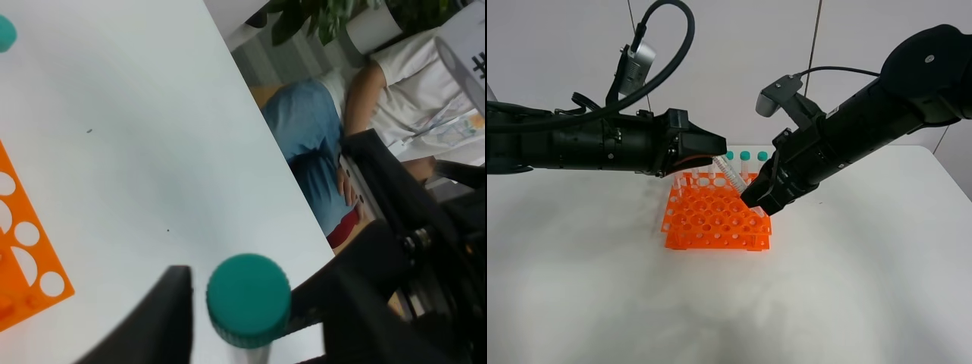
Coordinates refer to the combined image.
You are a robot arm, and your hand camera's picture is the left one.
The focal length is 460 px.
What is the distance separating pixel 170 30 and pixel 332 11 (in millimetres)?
906

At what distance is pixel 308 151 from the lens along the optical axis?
3.744 feet

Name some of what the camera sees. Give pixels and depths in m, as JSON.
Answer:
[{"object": "teal-green cap", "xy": [249, 300], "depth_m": 0.109}]

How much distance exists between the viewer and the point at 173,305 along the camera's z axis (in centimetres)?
9.8

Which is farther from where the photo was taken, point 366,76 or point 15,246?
point 366,76

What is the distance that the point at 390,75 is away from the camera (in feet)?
3.83

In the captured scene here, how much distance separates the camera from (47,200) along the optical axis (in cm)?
35.8

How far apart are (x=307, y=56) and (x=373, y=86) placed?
4.425 ft

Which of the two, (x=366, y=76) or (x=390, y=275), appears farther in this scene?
(x=366, y=76)

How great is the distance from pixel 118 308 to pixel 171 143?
19.5 cm

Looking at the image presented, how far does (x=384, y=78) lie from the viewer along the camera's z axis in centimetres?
116.9

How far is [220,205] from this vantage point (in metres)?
0.51

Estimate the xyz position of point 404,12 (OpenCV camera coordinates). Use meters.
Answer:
(0.871, -0.953, 2.568)

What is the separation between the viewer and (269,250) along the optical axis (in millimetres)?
548

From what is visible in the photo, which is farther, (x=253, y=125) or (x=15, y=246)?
(x=253, y=125)

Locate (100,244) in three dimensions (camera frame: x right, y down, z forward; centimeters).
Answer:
(-12.0, 4.8, 37.7)

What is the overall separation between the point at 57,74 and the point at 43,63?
14mm

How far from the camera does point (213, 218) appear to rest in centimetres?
49.5
